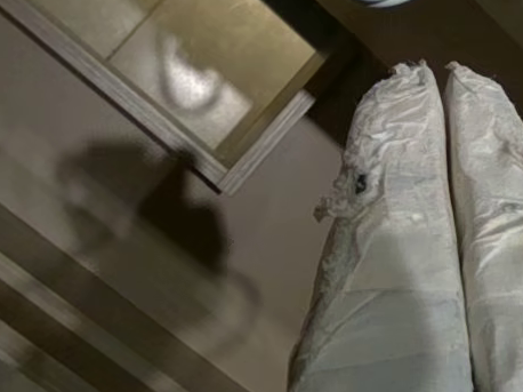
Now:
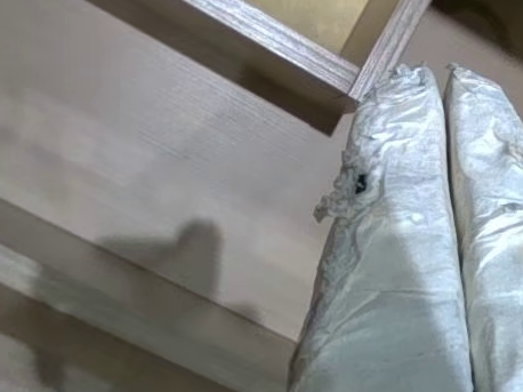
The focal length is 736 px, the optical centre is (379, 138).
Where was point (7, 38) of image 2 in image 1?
[13, 87]
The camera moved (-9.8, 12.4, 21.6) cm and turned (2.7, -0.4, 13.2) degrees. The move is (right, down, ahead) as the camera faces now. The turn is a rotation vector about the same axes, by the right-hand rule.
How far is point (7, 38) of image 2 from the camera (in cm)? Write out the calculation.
Same point in image 1: (13, 87)
Lens distortion: small
Corrected for the turn = (13, 87) rotated by (-2.7, 0.4, -13.2) degrees = (21, 206)
Shift in y = 206 − 38 = 168 px
Pixels from centre = 206 − 138 = 68 px
Depth = (focal length × move down − pixels from centre × move ahead) / shift = (736 × 12.4 − 68 × 21.6) / 168 = (9126.4 − 1468.8) / 168 = 7657.6 / 168 = 45.6 cm
